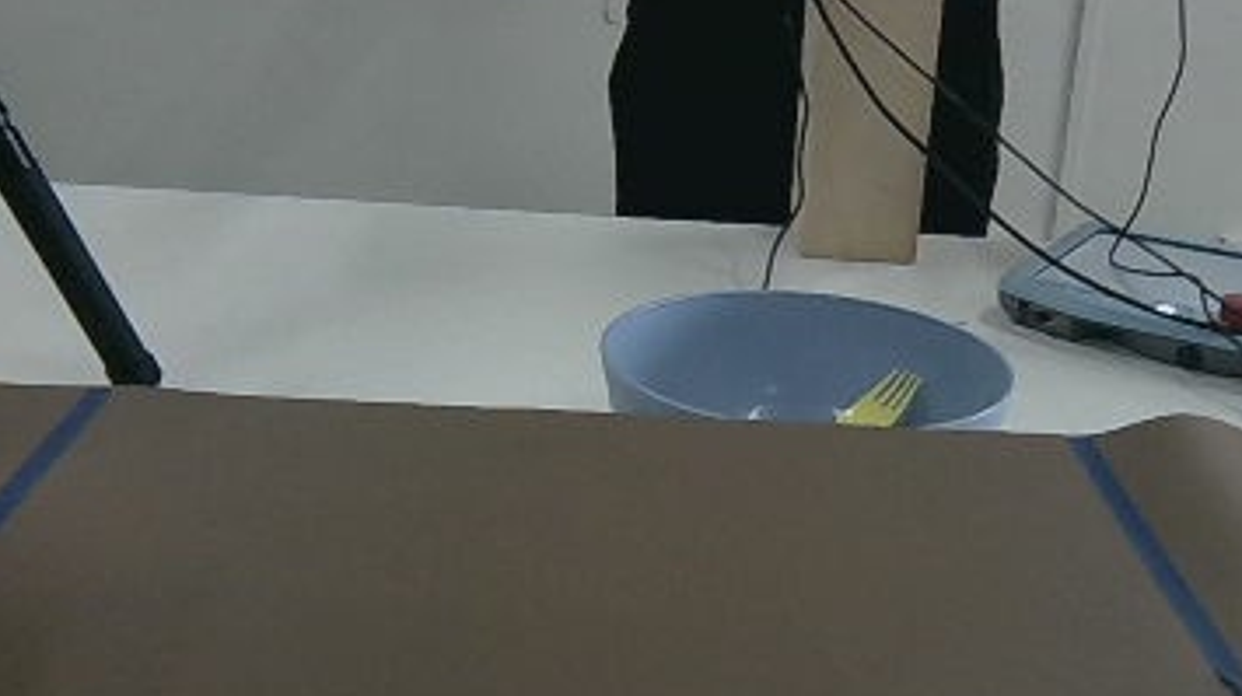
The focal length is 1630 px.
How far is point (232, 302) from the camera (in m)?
1.051
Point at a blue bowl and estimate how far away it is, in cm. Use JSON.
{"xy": [718, 351], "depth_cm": 82.6}
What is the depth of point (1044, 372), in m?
1.043
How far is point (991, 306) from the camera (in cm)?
116.1
